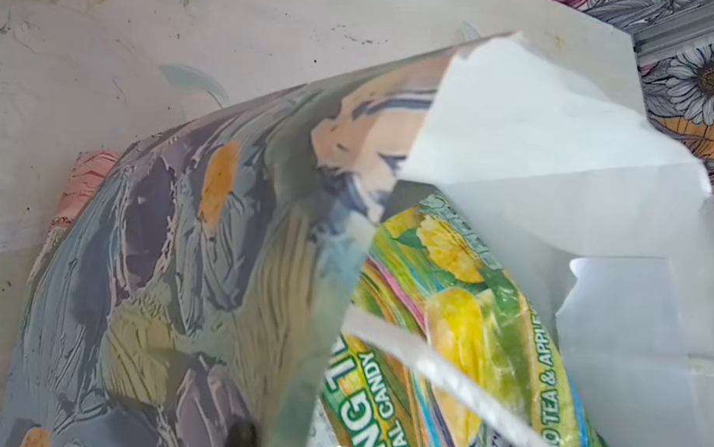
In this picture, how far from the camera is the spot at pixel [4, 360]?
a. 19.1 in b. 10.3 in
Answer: b.
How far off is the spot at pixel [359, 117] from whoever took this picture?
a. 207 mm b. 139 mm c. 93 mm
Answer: c.
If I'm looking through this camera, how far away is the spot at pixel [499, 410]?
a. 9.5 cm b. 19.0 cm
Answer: b.
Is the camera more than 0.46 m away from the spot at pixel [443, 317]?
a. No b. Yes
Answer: a.
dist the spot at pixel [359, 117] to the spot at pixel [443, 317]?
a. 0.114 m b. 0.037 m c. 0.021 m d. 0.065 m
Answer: a.
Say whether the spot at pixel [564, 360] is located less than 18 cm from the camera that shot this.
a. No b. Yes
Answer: a.
